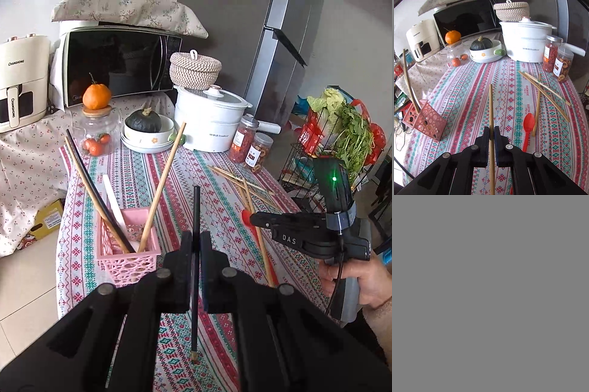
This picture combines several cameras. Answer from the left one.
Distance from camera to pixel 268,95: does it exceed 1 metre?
No
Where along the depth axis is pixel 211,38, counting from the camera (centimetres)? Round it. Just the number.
62
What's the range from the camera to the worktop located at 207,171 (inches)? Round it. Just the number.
20
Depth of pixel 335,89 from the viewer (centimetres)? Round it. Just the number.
37
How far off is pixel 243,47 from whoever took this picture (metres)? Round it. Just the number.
0.57
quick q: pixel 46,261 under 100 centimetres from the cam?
Yes
